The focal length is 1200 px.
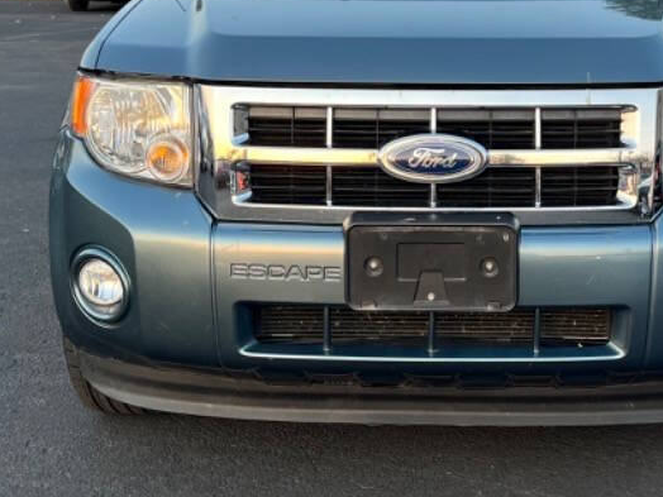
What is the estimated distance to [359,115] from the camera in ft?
8.88

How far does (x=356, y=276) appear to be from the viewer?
8.79ft

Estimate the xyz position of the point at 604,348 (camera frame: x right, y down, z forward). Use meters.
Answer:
(0.62, 0.23, 2.71)

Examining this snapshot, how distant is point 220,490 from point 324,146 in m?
0.98

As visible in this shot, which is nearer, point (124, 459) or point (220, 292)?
point (220, 292)

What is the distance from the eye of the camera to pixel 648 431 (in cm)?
342

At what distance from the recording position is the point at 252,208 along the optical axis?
2770 millimetres

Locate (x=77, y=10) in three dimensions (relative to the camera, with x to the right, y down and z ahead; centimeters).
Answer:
(-427, -403, 2045)

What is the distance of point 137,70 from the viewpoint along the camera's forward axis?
9.57ft

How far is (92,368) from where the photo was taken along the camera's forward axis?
3.04 meters

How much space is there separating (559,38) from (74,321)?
1350mm

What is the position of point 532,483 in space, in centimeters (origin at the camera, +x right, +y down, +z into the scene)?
(52, 60, 316)

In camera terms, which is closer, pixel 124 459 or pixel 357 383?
pixel 357 383

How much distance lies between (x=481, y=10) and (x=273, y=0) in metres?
0.57

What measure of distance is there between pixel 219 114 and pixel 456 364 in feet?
2.58

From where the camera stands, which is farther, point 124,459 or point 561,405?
point 124,459

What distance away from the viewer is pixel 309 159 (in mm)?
2734

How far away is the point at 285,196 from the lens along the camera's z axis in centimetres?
278

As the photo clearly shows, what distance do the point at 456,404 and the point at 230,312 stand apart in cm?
55

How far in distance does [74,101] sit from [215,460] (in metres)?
1.02

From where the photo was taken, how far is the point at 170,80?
2.87m
